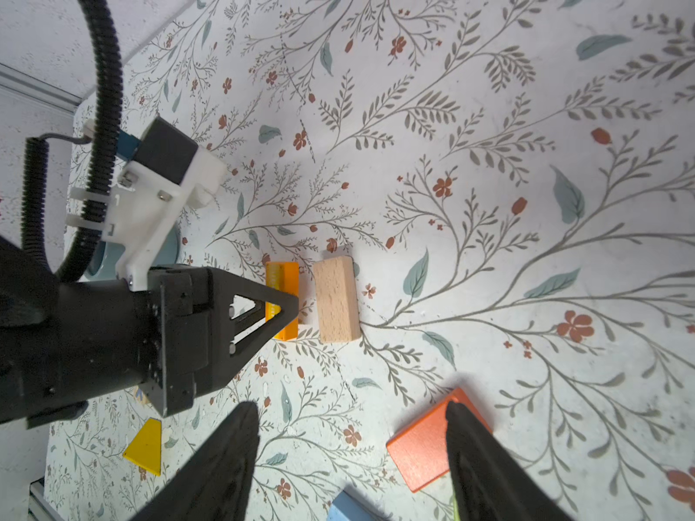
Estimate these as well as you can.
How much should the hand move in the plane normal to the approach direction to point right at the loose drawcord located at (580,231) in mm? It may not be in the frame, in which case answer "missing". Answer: missing
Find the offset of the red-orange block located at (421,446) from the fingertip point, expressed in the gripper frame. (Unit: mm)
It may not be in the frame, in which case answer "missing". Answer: 44 to the right / 92 down / 49 forward
